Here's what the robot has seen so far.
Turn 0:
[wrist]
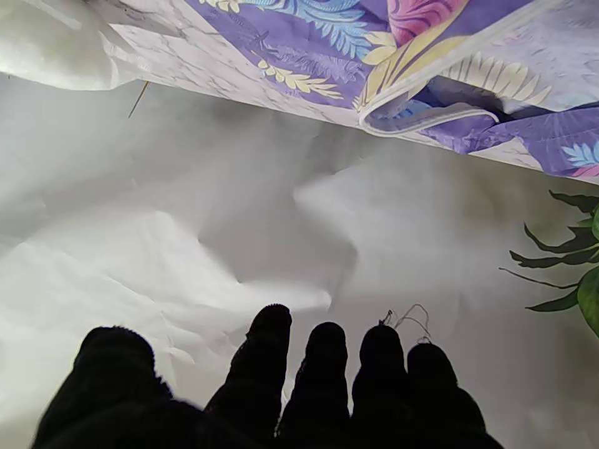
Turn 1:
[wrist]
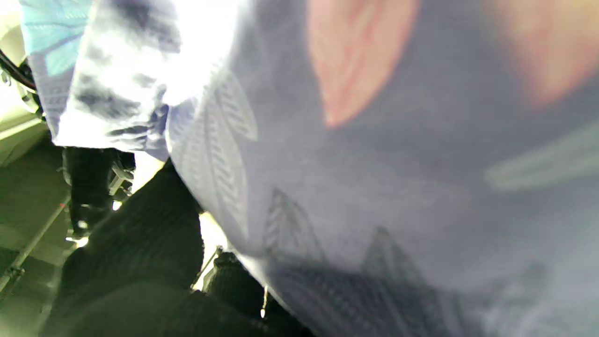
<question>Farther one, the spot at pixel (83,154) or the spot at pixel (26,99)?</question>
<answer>the spot at pixel (26,99)</answer>
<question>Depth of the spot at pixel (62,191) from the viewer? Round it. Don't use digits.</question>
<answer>three hundred forty-four centimetres</answer>
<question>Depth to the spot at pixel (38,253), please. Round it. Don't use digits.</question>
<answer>two hundred sixty-seven centimetres</answer>
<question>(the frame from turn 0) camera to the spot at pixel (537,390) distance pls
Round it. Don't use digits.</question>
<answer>fifty-nine centimetres</answer>
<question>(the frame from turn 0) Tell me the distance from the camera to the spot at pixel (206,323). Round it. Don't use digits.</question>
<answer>seventy-nine centimetres</answer>
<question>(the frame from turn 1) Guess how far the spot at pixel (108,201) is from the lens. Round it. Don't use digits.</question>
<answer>sixteen centimetres</answer>
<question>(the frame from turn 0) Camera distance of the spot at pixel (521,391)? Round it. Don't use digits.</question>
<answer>sixty centimetres</answer>
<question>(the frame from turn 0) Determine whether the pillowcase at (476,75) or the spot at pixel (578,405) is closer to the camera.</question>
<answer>the pillowcase at (476,75)</answer>
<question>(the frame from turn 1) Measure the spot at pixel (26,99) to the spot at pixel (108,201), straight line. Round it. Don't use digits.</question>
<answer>twelve centimetres</answer>
